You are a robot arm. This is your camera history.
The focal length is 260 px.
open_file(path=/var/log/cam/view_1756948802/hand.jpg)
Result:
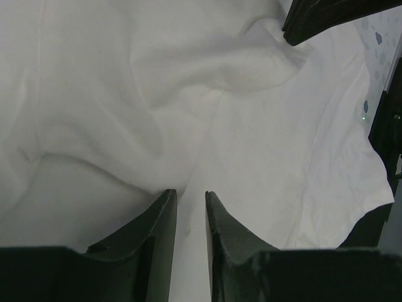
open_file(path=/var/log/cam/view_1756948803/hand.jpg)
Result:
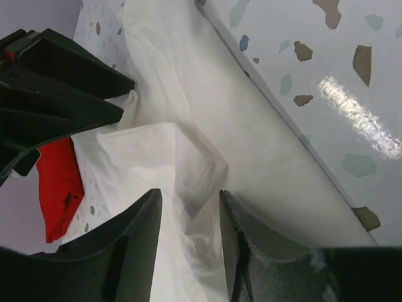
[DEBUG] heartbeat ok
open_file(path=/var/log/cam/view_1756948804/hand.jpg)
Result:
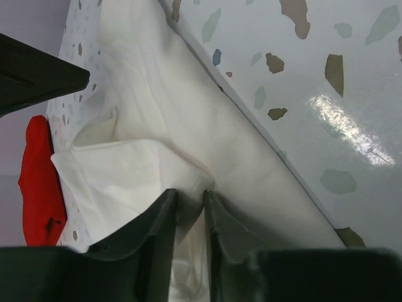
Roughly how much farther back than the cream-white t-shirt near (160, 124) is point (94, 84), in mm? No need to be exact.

Point (94, 84) sits 128 mm further back.

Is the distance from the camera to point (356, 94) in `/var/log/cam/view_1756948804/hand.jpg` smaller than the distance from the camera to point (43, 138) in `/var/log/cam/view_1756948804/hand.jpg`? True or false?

true

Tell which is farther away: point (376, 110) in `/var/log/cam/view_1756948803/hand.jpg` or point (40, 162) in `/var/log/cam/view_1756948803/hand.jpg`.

That would be point (40, 162) in `/var/log/cam/view_1756948803/hand.jpg`.

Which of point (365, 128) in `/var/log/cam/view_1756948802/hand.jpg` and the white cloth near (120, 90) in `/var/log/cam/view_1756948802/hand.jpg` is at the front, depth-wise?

The white cloth near (120, 90) in `/var/log/cam/view_1756948802/hand.jpg` is in front.

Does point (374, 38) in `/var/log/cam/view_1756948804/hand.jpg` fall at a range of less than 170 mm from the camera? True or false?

true

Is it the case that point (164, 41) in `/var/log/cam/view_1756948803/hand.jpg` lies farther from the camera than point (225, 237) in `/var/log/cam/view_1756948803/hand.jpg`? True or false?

true

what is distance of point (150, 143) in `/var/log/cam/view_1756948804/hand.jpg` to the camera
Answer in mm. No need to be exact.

Roughly 172 mm from the viewpoint.

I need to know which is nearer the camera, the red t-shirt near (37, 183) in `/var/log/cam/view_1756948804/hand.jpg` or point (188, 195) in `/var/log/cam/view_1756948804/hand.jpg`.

Point (188, 195) in `/var/log/cam/view_1756948804/hand.jpg` sits closer.

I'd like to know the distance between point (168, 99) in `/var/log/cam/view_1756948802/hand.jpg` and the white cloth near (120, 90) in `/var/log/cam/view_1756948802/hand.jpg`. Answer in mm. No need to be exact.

They're about 29 mm apart.

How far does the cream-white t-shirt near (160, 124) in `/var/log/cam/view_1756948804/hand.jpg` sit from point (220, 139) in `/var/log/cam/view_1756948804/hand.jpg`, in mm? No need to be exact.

About 56 mm, straight-line.

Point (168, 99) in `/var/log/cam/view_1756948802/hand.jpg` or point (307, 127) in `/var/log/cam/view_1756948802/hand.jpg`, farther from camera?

It would be point (307, 127) in `/var/log/cam/view_1756948802/hand.jpg`.

